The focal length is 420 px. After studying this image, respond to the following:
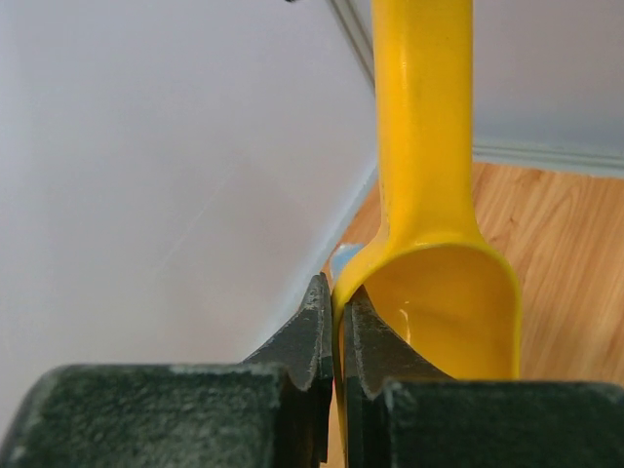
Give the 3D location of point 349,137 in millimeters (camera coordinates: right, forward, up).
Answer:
(71, 783, 178)

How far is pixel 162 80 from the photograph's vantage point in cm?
53.7

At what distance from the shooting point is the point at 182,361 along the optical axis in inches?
24.92

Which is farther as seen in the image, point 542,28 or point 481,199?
point 481,199

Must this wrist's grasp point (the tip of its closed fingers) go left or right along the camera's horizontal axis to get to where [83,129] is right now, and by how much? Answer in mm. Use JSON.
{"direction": "left", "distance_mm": 264}

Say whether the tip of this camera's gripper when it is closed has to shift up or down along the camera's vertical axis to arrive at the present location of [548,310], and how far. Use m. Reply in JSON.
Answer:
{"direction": "down", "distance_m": 0.078}

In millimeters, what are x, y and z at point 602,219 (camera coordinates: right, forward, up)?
(393, 538, 19)

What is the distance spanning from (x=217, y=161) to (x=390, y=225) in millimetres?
529

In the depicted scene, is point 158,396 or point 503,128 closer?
point 158,396

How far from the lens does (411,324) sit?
0.138 meters

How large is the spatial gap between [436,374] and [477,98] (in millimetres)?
727

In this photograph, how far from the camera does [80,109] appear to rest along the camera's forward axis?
48.3 cm

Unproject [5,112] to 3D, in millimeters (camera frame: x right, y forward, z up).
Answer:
(-304, 441, 121)

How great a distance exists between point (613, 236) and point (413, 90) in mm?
557

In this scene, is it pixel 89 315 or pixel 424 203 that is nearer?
pixel 424 203

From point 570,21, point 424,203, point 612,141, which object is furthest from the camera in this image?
point 612,141

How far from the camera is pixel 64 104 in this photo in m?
0.473

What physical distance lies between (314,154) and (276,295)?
0.253 m

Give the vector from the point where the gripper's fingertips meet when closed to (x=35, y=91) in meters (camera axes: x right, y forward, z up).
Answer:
(-0.294, 0.305, 0.166)

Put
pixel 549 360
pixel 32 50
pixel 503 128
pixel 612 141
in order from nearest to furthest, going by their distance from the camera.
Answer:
pixel 32 50, pixel 549 360, pixel 612 141, pixel 503 128

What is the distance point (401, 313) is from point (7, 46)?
0.487 metres

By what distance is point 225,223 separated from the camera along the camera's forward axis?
638 mm

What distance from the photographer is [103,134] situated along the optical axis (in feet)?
1.652

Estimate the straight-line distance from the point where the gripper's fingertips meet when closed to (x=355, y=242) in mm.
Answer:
605

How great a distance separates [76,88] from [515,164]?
2.076 feet

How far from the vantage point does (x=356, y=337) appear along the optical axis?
0.304 feet

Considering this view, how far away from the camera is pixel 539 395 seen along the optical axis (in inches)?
1.26
